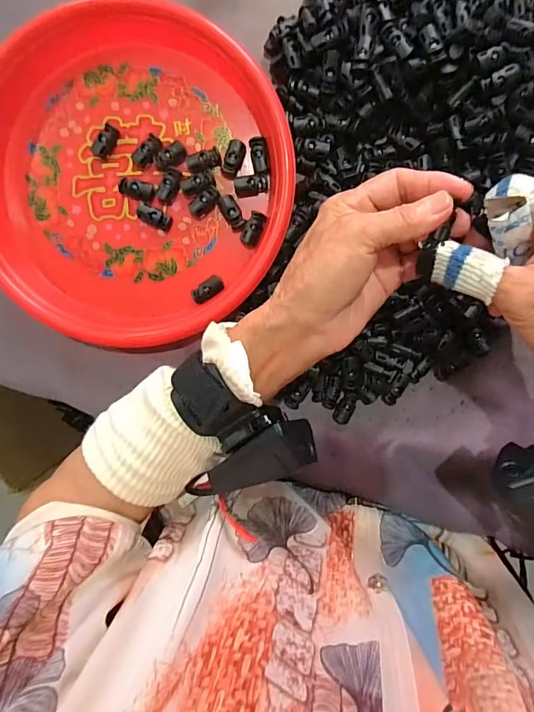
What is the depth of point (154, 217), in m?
0.349
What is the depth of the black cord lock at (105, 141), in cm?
35.0
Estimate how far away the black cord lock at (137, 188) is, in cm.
35.5
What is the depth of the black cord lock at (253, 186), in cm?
35.4
